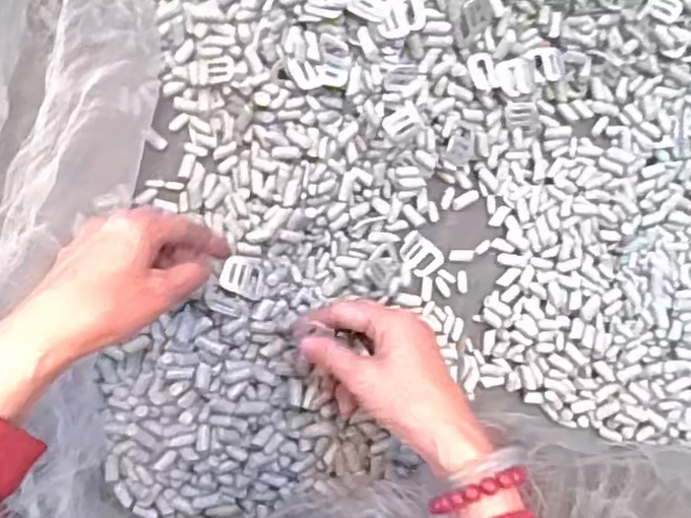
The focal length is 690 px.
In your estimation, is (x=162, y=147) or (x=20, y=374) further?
(x=162, y=147)

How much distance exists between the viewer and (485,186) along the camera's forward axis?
0.545 metres

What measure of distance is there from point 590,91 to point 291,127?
9.53 inches

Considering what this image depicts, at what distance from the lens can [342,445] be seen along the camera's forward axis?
19.25 inches

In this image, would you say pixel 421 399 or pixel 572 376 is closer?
pixel 421 399

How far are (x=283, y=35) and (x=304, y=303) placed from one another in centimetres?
18.9

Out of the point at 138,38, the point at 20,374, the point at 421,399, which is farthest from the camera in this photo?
the point at 138,38

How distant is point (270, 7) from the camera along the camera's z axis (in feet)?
1.578

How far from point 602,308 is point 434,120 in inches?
7.72

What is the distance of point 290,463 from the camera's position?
0.484m

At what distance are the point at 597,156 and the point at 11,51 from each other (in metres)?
0.425

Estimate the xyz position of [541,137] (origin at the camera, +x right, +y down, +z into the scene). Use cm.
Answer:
(15.6, -9.6, 54.9)

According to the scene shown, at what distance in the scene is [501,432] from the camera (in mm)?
526

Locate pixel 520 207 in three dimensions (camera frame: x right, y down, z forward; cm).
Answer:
(13.9, -4.1, 54.6)

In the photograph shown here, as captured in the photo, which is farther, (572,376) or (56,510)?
(572,376)

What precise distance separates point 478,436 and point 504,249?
0.204m

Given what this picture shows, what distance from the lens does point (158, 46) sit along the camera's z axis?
0.512 meters

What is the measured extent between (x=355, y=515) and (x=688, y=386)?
0.281 metres

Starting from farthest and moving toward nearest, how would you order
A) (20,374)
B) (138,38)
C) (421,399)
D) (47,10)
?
(138,38), (47,10), (421,399), (20,374)

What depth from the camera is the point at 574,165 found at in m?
0.550

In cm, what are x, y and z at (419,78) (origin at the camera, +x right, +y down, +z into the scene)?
(5.2, -12.7, 49.1)

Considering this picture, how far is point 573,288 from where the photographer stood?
1.751 ft

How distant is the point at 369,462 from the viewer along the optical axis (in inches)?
19.74
